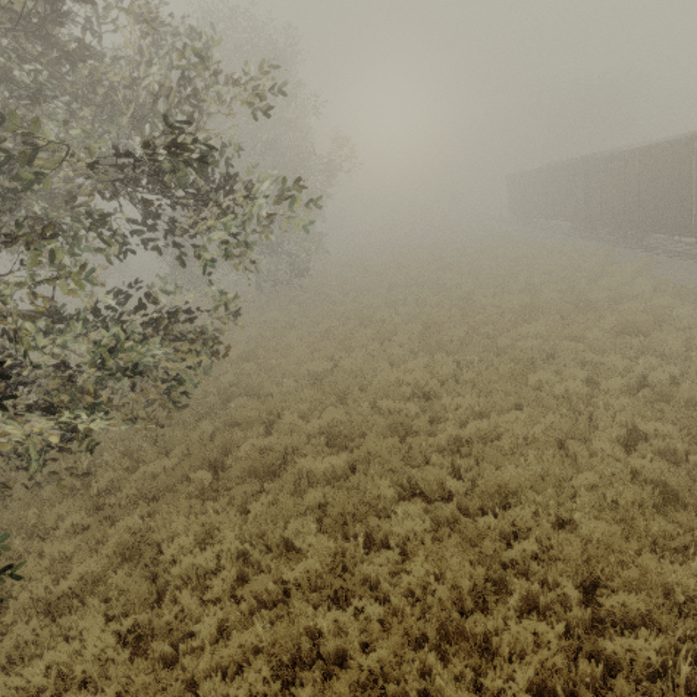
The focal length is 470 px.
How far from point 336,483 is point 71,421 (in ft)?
14.4

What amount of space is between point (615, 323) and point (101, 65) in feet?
47.3

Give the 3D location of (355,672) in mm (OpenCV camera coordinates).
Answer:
(78, 3379, 5080)

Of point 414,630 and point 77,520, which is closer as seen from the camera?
point 414,630

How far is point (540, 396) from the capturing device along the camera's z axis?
1022 cm

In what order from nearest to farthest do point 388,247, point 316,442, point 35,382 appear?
point 35,382
point 316,442
point 388,247

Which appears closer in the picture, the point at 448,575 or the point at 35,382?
the point at 448,575

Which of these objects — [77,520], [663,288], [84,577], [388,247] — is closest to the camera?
[84,577]

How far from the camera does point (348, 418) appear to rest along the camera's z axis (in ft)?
34.4

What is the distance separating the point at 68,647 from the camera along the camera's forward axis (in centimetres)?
559

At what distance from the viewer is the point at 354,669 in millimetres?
5066

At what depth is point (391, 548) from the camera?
718cm

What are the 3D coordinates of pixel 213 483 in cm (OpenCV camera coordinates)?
(-260, 257, 919)

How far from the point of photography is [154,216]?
809cm

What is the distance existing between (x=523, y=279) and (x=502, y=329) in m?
7.97

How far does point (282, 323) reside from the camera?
2045 cm

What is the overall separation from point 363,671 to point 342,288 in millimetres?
22839

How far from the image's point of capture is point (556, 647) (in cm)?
485

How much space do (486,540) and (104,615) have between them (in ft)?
17.3

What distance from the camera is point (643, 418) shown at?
870 cm

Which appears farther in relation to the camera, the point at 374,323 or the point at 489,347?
the point at 374,323
